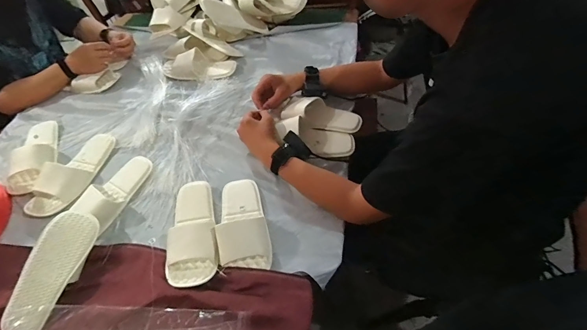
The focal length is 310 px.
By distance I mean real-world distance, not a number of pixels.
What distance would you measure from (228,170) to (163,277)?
25.9 centimetres

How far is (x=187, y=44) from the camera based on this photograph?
963mm

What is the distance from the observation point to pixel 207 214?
647 mm

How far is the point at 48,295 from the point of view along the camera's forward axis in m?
0.53

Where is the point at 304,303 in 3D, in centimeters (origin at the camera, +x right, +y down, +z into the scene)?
(1.9, 24.0, 54.3)

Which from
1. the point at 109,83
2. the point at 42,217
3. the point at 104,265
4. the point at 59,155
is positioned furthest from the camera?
the point at 109,83

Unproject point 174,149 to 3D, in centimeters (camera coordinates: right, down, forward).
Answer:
(-28.9, -3.9, 75.7)

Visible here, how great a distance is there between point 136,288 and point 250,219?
0.776 ft

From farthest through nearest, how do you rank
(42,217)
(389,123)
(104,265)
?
1. (389,123)
2. (42,217)
3. (104,265)

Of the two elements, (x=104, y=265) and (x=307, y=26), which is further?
(x=307, y=26)

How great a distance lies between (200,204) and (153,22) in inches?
26.79

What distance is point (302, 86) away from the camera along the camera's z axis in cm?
79.1

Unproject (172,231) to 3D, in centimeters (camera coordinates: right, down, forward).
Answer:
(-23.4, 12.9, 60.8)

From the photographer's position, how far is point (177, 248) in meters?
0.60

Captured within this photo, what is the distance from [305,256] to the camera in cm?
59.2

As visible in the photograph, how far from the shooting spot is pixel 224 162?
0.74m

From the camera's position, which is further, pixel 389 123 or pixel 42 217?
pixel 389 123

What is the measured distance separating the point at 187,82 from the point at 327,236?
0.61 meters

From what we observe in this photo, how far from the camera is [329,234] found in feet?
2.05

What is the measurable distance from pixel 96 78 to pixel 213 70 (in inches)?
13.73

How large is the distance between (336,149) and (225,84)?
38.3 centimetres

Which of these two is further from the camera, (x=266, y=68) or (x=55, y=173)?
(x=266, y=68)

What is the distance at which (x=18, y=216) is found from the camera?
0.68 m
